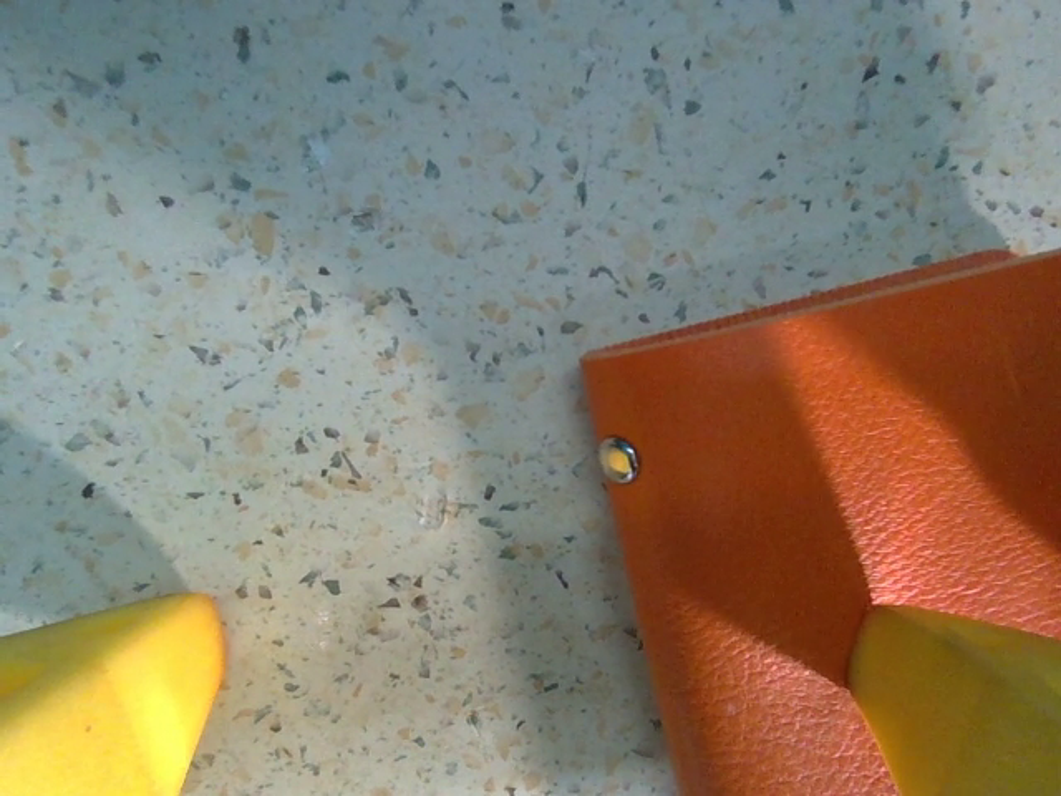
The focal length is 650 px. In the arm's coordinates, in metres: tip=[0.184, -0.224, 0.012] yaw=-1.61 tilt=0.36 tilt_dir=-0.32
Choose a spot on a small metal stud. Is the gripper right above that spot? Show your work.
Small metal stud: pixel (619, 460)
Where the gripper would land: (536, 618)
Offset right in the picture ≈ 0.010 m
Offset up in the picture ≈ 0.027 m
Picture right, in the arm's axes = (cos(yaw), sin(yaw)) = (cos(-1.61), sin(-1.61)) = (-0.039, -0.999)
Picture up, in the arm's axes = (-sin(yaw), cos(yaw)) = (0.999, -0.039)
Move = offset right × picture right + offset up × picture up = 0.010 × (-0.039, -0.999) + 0.027 × (0.999, -0.039) = (0.027, -0.011) m
Target = tip + move = (0.184, -0.224) + (0.027, -0.011) = (0.211, -0.235) m
Length of the move = √(0.027² + (-0.011)²) = 0.029 m
Lined up (within 0.02 m)? 0.029 ≥ 0.02, so no
